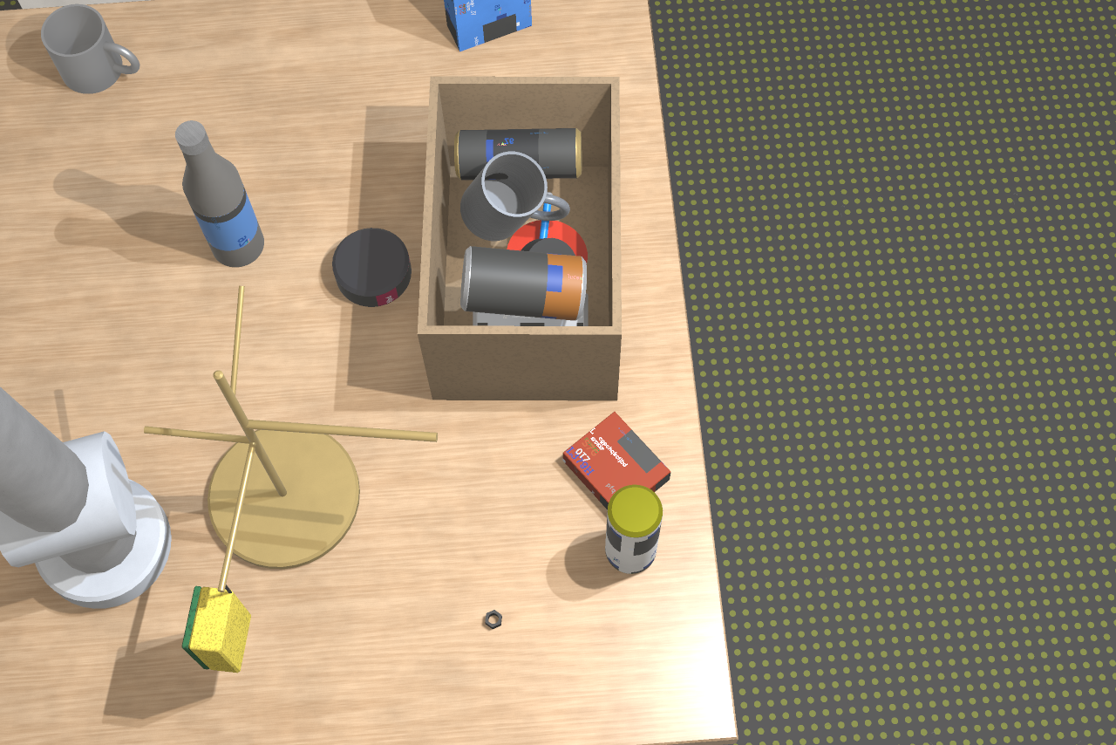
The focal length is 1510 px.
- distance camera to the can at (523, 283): 1.50 metres
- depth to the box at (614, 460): 1.58 metres
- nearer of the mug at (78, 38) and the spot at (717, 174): the mug at (78, 38)
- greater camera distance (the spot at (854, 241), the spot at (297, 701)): the spot at (854, 241)
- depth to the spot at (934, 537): 2.28 metres
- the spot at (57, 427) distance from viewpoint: 1.63 metres
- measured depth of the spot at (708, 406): 2.37 metres
